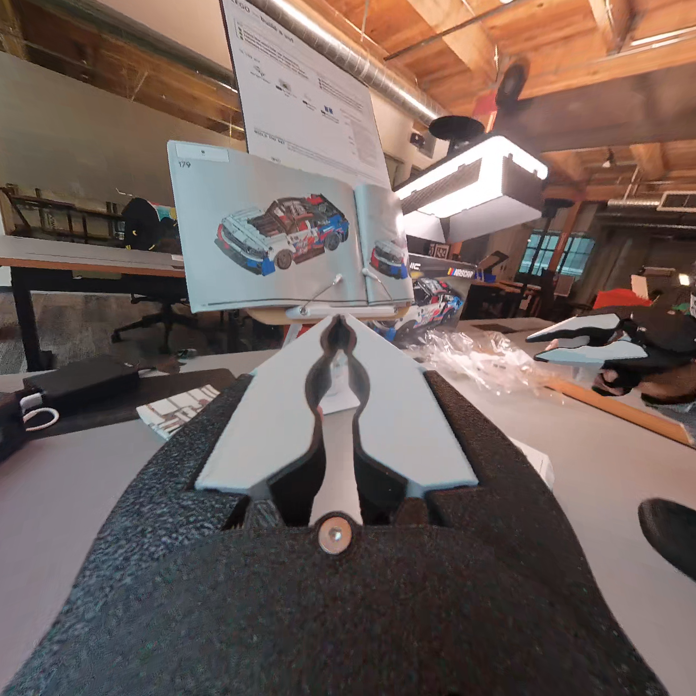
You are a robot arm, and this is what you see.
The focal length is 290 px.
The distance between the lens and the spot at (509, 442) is 7.4 cm.
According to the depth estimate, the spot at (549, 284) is 299.0 cm from the camera.
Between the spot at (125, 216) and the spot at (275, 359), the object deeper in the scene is the spot at (125, 216).
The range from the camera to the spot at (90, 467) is 29.8 cm.
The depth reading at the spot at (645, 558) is 31.3 cm.
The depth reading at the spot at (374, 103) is 384.0 cm.
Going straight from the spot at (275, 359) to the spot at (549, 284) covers 361.9 cm.
